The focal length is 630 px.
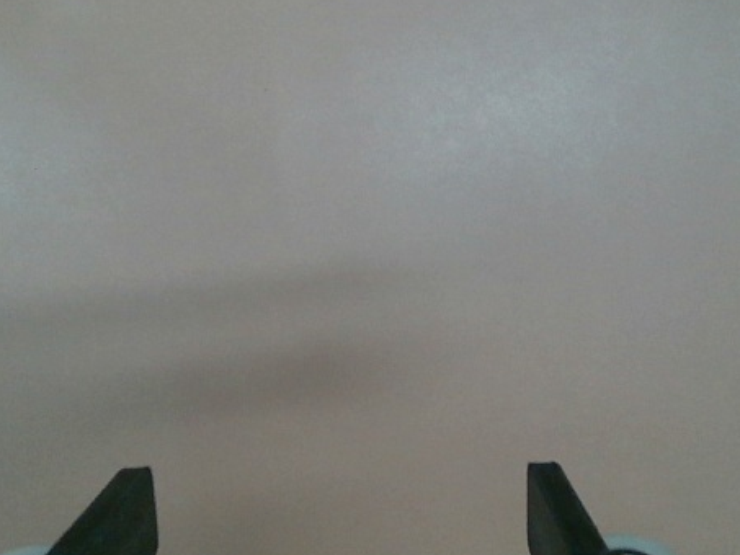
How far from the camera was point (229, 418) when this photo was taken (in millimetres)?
680

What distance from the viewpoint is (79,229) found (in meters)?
0.659

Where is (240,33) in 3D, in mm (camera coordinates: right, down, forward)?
(-128, -243, 618)

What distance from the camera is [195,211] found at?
64.8cm

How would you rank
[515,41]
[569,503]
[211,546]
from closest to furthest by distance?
1. [569,503]
2. [515,41]
3. [211,546]

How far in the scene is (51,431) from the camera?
0.694 m

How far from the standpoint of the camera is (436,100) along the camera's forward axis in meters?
0.617

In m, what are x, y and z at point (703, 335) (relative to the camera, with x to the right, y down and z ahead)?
(0.340, 0.059, 0.637)

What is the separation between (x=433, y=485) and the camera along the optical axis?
67.8 cm

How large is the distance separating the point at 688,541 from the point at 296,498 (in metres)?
0.418

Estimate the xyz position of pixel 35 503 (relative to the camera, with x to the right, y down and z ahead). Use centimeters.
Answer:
(-36.4, 24.6, 70.7)

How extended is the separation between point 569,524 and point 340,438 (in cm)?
57.2

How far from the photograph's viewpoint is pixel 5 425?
0.696 meters

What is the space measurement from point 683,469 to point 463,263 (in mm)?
318

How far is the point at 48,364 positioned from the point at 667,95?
27.35 inches

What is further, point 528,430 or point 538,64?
point 528,430

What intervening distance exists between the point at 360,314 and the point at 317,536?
0.813ft

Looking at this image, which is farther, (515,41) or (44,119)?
(44,119)

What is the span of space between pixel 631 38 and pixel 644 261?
22.2 cm

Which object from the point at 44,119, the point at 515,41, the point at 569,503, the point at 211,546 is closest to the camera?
the point at 569,503

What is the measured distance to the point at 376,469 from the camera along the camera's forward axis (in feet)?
2.229

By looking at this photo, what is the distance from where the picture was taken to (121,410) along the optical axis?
68.6 centimetres
